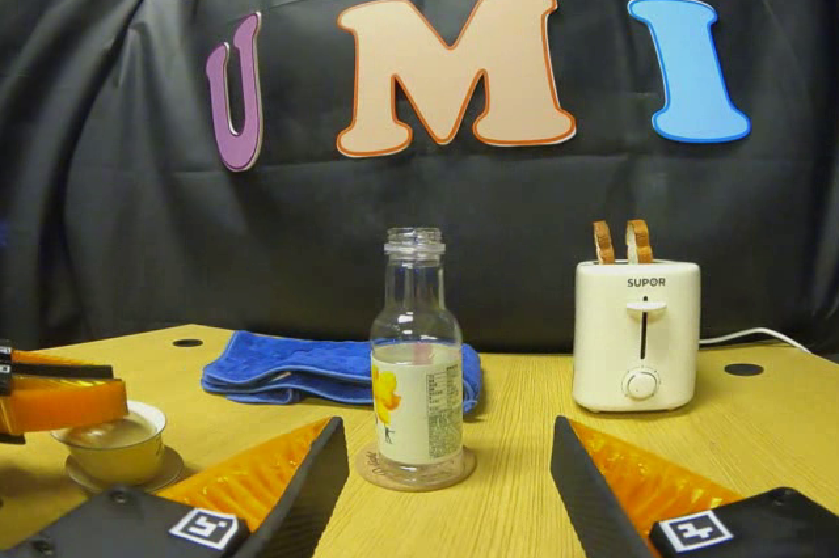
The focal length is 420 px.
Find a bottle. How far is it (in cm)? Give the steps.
Position in the image: (414, 328)
Opposite edges: (372, 359), (461, 356)
Apparent span = sqrt((461 - 372)^2 + (359 - 356)^2) = 89 px
Actual span: about 5.4 cm
Depth = focal length * actual span / apparent span = 420 * 5.4 / 89 = 25.5 cm
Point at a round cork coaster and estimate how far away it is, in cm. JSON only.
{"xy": [369, 465], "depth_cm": 27.0}
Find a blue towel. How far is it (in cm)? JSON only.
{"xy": [269, 370], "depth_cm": 39.4}
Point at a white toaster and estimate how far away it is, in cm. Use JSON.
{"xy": [636, 297], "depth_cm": 34.3}
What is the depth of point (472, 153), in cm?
59.4
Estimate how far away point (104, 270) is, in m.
0.72
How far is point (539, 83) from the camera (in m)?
0.56
